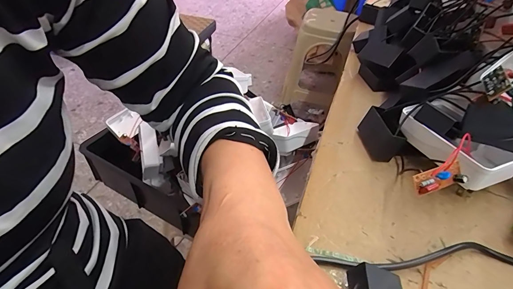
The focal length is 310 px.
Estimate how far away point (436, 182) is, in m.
0.221
